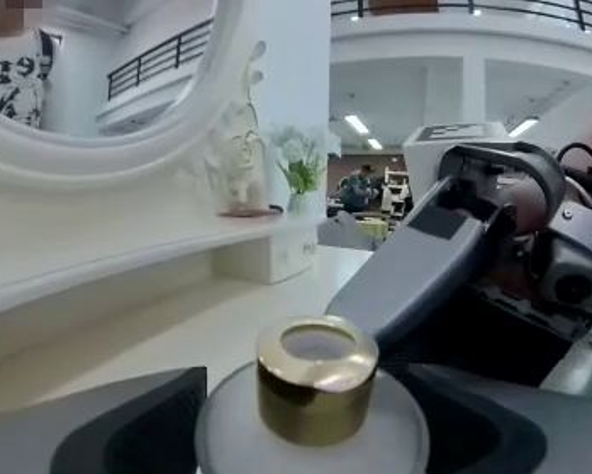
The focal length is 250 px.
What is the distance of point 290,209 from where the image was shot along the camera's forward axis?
575 mm

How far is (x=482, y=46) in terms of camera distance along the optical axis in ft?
6.34

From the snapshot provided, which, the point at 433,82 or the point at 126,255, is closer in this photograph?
the point at 126,255

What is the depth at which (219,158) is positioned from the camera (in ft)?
1.26

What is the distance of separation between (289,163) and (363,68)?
318.5 cm

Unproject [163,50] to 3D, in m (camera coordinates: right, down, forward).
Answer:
(-2.260, -3.133, 3.553)

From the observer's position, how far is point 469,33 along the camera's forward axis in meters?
1.96

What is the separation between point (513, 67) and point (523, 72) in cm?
21.2

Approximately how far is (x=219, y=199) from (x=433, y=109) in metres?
4.21

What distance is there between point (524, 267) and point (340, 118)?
464.2cm

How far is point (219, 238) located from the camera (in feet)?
0.82

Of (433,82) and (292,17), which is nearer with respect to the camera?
(292,17)

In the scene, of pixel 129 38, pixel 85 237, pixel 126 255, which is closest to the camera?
pixel 126 255

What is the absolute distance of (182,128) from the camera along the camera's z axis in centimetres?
31.0

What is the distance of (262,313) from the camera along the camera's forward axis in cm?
28.3

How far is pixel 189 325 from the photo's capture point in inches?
9.82

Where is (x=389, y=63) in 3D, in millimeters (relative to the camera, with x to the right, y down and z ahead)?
(1064, -2050, 2571)

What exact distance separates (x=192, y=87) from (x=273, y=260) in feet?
0.94

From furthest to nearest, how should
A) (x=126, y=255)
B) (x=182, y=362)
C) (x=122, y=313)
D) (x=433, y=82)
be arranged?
1. (x=433, y=82)
2. (x=122, y=313)
3. (x=182, y=362)
4. (x=126, y=255)

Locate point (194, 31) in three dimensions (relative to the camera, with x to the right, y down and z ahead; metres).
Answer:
(-1.623, -3.190, 3.274)

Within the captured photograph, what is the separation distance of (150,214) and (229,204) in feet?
0.47

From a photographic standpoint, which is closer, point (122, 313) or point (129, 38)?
point (122, 313)

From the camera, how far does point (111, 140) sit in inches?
8.99
